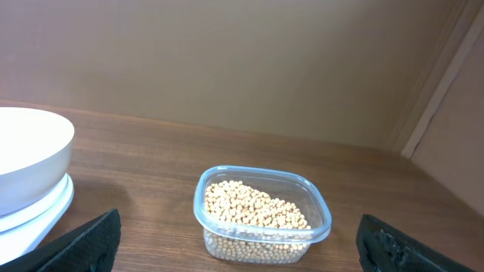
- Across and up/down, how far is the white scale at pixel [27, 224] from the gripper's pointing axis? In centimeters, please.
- Move the gripper 22.7cm left and 12.2cm down.
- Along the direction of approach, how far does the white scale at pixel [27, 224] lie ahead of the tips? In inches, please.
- 4.8in more.
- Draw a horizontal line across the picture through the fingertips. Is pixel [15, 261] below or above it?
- In the picture, pixel [15, 261] is below the fingertips.
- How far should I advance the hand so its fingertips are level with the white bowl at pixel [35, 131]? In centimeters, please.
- Approx. 22.5cm.
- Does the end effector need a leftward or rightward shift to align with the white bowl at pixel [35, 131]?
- Going by the photo, left.
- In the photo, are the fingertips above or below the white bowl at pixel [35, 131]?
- The fingertips appear below the white bowl at pixel [35, 131] in the photo.
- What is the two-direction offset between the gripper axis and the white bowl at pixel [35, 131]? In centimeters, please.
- Move 27.5cm left and 5.9cm down.
